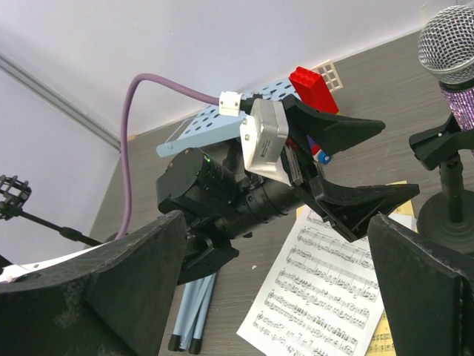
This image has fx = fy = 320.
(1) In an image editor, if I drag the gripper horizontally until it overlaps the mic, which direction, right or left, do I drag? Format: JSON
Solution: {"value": "right"}
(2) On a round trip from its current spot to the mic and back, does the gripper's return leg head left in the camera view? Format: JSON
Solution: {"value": "yes"}
